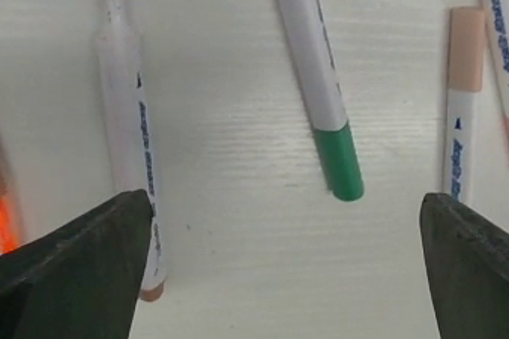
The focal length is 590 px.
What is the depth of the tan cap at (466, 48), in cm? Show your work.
Real span ≈ 3.1 cm
Endpoints: (464, 90), (469, 8)
Span in pixels = √((469 - 464)² + (90 - 8)²) = 82 px
Depth = focal length × real span / span in pixels = 590 × 3.1 / 82 = 22.3 cm
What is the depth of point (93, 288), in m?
0.113
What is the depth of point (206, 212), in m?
0.211
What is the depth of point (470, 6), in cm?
21.7
